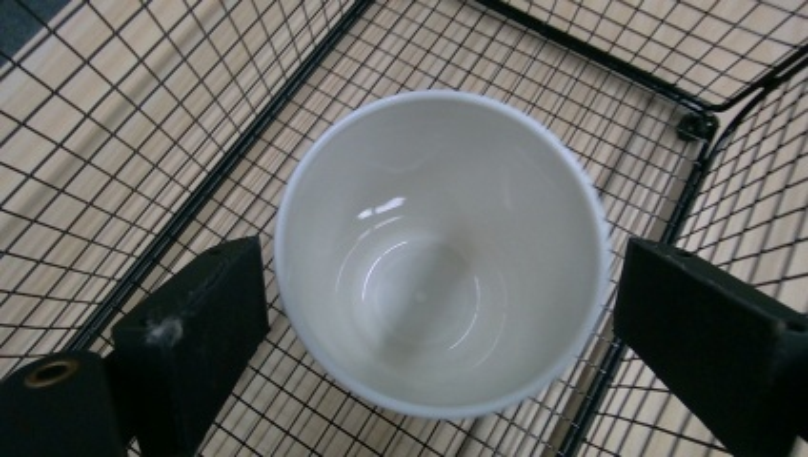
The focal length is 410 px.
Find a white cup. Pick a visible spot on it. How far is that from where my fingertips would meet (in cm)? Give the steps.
Where the fingertips would meet: at (441, 252), depth: about 11.2 cm
White cup: at (439, 318), depth: about 17.9 cm
Ahead = object depth - fingertip depth = 17.9 - 11.2 = 6.7 cm
Right of the fingertips: about 0.5 cm
Down from the fingertips: about 3.3 cm
Total distance = sqrt(ahead^2 + right^2 + down^2) = sqrt(6.7^2 + 0.5^2 + 3.3^2) = 7.5 cm
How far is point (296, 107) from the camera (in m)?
0.220
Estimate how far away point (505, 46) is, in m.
0.234
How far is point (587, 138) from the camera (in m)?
0.218
